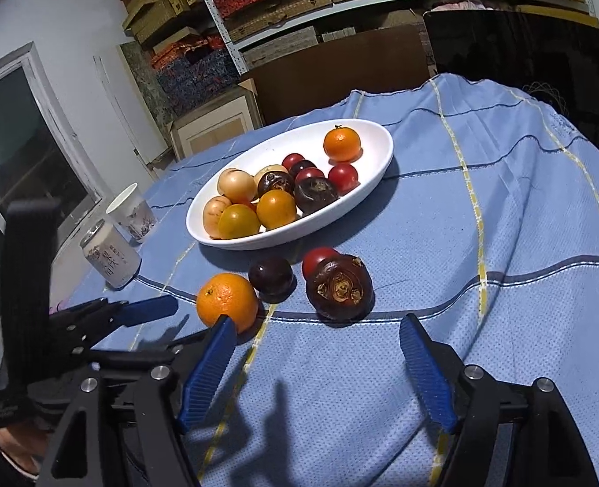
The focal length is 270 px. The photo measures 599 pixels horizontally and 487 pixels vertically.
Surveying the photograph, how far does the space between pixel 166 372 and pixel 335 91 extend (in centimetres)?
129.9

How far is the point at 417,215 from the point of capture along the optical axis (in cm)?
21.5

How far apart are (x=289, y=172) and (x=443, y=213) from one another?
0.568 feet

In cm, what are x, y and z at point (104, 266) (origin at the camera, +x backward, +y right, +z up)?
(-30.4, -27.2, -3.1)

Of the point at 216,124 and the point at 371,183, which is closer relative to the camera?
the point at 371,183

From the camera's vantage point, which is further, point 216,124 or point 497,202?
point 216,124

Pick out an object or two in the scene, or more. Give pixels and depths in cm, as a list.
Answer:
- brown fruit (338, 288): 16.1 cm

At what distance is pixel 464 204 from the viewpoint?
0.20 meters

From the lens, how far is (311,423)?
130mm

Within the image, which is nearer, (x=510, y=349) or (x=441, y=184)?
(x=510, y=349)

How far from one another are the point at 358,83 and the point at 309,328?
1.21m

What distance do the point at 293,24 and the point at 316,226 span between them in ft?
4.05

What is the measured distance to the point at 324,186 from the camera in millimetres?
243

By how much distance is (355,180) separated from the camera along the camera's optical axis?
0.25 m

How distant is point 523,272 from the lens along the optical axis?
0.440ft

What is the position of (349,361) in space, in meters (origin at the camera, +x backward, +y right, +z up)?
(-0.151, 0.029, -0.071)

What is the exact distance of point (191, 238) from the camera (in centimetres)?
34.0

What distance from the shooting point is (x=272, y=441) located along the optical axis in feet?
0.42
